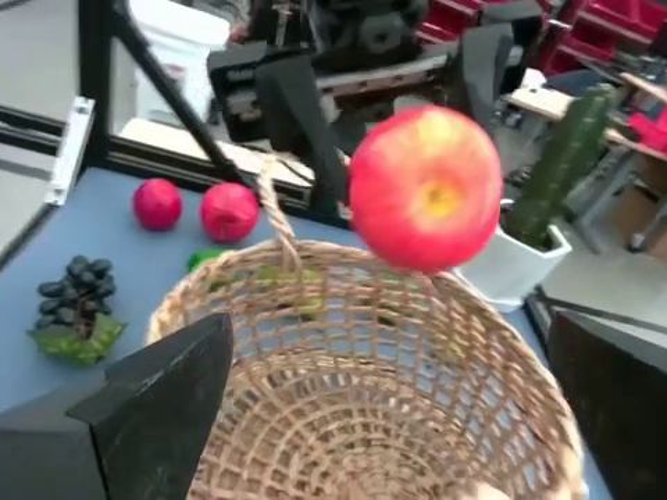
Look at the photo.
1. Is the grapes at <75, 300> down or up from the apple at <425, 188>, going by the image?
Down
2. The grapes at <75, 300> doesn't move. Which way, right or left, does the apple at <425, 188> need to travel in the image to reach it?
Left
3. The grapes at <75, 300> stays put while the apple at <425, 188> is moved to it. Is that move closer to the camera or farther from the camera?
Farther
